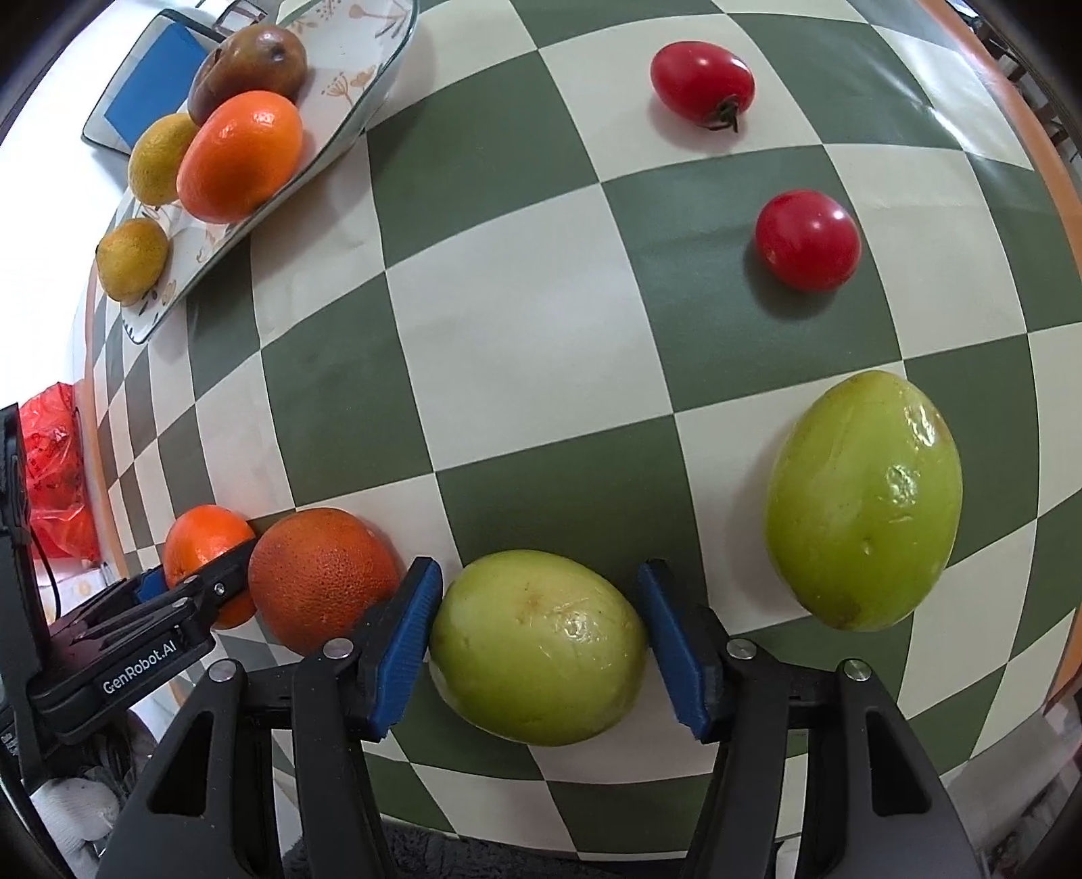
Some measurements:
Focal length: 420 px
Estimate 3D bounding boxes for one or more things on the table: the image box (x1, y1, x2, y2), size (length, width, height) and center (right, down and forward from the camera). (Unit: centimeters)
1. red cherry tomato: [755, 189, 862, 292], [2.9, 2.6, 2.0], [7.0, -5.3, 8.6] cm

